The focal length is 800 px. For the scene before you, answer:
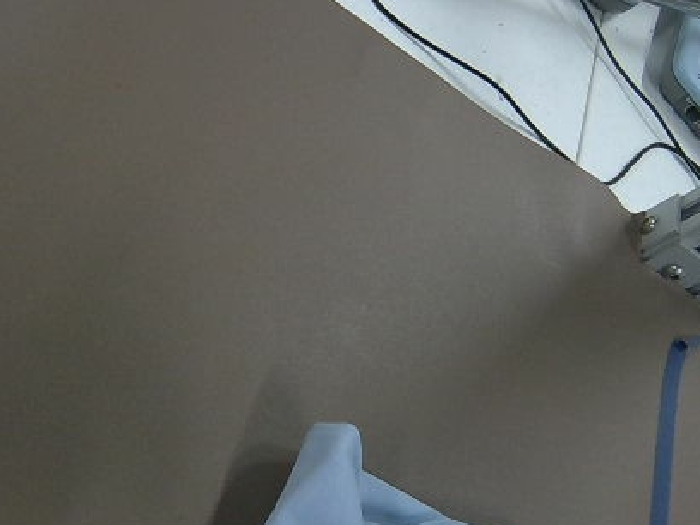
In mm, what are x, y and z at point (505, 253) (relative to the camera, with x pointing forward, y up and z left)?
(363, 4, -68)

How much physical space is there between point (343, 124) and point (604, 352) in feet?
0.51

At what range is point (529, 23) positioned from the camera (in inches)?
25.91

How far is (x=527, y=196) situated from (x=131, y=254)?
0.20 metres

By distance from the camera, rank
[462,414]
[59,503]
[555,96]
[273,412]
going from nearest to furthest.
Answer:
[59,503], [273,412], [462,414], [555,96]

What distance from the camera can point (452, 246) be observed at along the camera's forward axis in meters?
0.35

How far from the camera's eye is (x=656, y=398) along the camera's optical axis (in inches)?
14.77

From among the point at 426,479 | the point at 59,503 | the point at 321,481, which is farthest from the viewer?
the point at 426,479

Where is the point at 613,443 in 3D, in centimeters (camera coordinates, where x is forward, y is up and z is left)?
(34.7, -7.7, -11.1)

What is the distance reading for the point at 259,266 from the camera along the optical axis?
11.36 inches

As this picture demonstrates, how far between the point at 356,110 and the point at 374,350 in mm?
112

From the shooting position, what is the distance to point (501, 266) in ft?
1.17

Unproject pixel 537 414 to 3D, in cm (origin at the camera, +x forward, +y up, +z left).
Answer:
(33.1, -6.2, -7.6)

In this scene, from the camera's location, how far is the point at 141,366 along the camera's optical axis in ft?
0.81

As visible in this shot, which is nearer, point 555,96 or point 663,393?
point 663,393

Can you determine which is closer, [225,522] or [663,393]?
[225,522]

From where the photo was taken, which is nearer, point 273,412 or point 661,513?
point 273,412

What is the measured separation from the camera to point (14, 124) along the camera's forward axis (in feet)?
0.85

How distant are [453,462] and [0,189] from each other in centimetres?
18.6

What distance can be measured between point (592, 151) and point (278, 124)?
1.221ft

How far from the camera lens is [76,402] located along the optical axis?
0.23m

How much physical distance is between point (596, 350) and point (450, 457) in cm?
10.5

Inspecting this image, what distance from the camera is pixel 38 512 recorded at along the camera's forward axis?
21.3 cm
